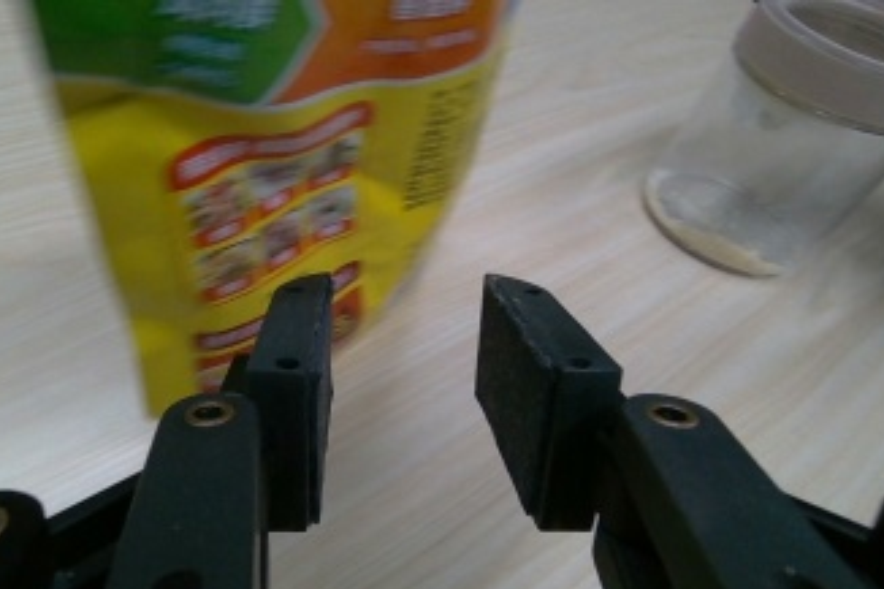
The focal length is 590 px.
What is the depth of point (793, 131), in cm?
22.6
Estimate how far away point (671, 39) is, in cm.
43.0
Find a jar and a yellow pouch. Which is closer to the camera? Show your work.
Jar: pixel (804, 128), depth: about 22.3 cm
Yellow pouch: pixel (269, 177), depth: about 12.7 cm
Compare the depths: 12.7 < 22.3
Answer: yellow pouch
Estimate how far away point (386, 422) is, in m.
0.189
